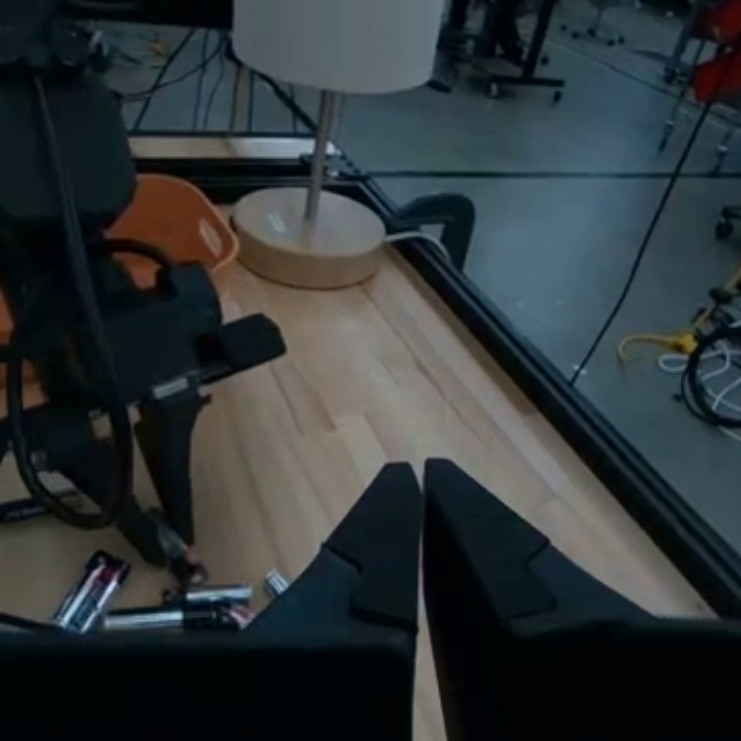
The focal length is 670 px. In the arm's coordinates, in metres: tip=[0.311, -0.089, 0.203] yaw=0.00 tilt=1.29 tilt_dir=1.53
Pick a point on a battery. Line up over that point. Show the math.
Battery: at (87, 600)
Going straight down, the gripper lands: below the image
Offset right in the image ≈ -0.100 m
Offset up in the image ≈ 0.110 m
Image right, in the arm's axes = (cos(yaw), sin(yaw)) = (cos(0.00), sin(0.00)) = (1.000, 0.000)
Image up, in the arm's axes = (-sin(yaw), cos(yaw)) = (0.000, 1.000)
Move = offset right × image right + offset up × image up = -0.100 × (1.000, 0.000) + 0.110 × (0.000, 1.000) = (-0.100, 0.110) m
Goal = tip + move = (0.311, -0.089) + (-0.100, 0.110) = (0.211, 0.021) m
Distance to move = √((-0.100)² + 0.110²) = 0.149 m
Lined up before moving (within 0.02 m)? 0.149 ≥ 0.02, so no
